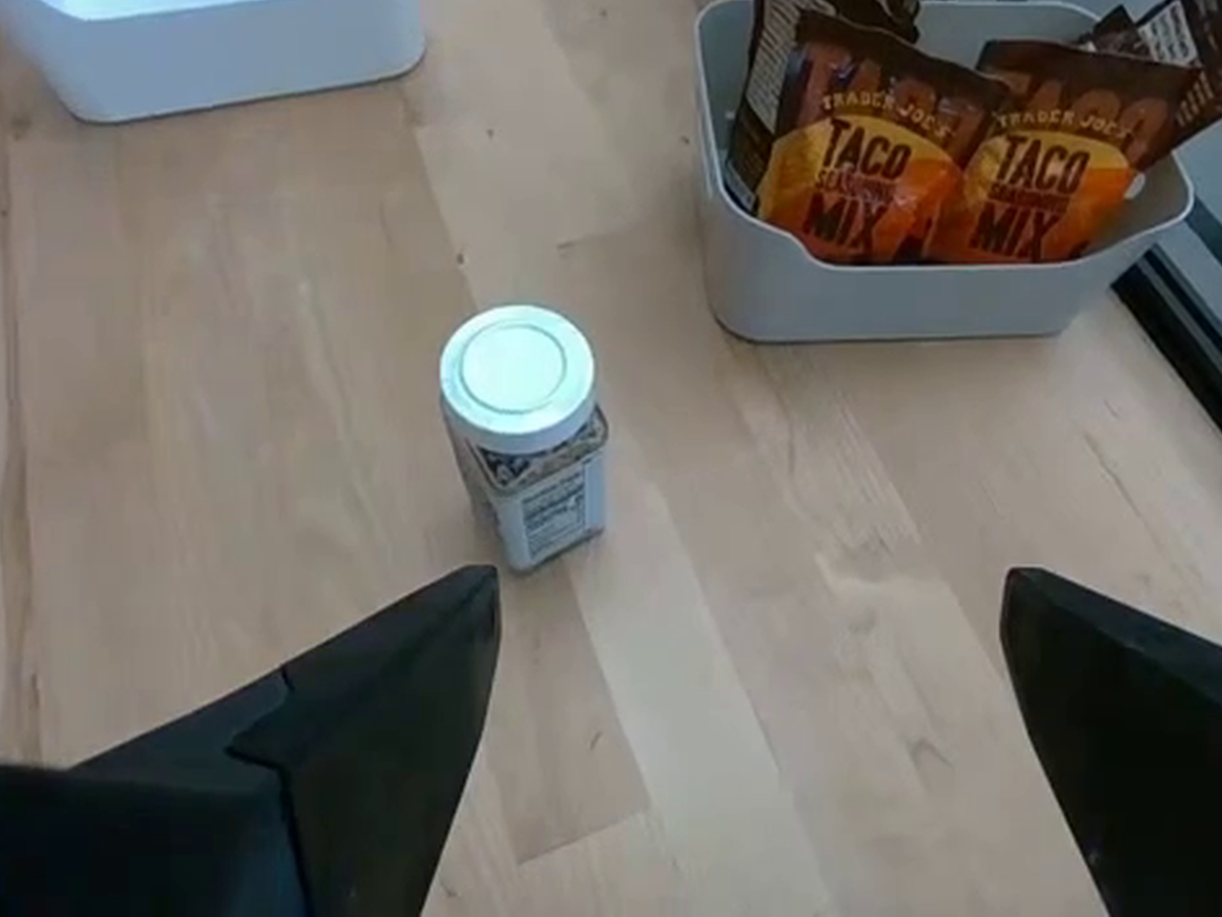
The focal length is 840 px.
Input: Is the measured width of the white-capped jar below 0.1 m? (yes/no)
Output: yes
Input: Compared to the white-capped jar, is the packet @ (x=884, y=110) more to the left or to the right in this photo?
Output: right
Input: To bring the white tray @ (x=785, y=296) to the white-capped jar, is the motion to the right or to the left in the image?
Output: left
Input: Relative to the photo, should the packet be pushed down or up so it arrives at the white tray @ (x=785, y=296)?
Output: down
Input: Does the white-capped jar need to move down or up in the image so that it reaches the packet?
Output: up
